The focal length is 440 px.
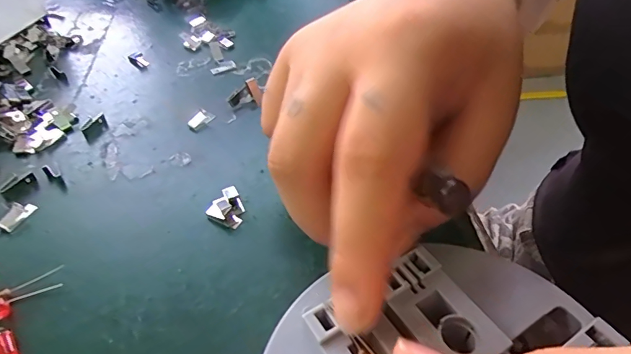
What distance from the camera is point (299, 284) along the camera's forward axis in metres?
0.157

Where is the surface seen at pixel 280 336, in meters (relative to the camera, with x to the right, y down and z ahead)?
(-0.010, 0.047, 0.131)

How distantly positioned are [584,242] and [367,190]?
0.112 metres

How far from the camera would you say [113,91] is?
0.242m

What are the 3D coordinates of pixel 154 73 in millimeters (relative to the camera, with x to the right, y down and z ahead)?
(-93, -60, 256)

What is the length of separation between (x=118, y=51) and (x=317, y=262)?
0.639 feet

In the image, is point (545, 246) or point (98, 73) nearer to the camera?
point (545, 246)

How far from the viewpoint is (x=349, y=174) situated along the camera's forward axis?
115mm

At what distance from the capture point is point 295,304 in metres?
0.138

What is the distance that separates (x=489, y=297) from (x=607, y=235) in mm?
66

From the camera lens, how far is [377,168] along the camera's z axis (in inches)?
4.40

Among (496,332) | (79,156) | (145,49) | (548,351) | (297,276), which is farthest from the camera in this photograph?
(145,49)

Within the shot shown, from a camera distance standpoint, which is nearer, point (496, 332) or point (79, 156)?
point (496, 332)

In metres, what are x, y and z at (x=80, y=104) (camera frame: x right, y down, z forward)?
(-0.124, -0.038, 0.234)

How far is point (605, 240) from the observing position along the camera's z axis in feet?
0.549

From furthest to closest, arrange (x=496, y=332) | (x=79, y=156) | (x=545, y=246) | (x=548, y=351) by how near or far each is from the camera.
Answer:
(x=79, y=156) → (x=545, y=246) → (x=496, y=332) → (x=548, y=351)

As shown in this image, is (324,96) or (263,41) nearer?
(324,96)

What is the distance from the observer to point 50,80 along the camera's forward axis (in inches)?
9.80

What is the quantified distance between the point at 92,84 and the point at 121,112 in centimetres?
3.7

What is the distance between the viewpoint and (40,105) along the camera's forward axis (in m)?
0.227

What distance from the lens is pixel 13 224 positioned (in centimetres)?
17.7

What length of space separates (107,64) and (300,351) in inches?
8.44

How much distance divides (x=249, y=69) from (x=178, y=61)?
0.043 m
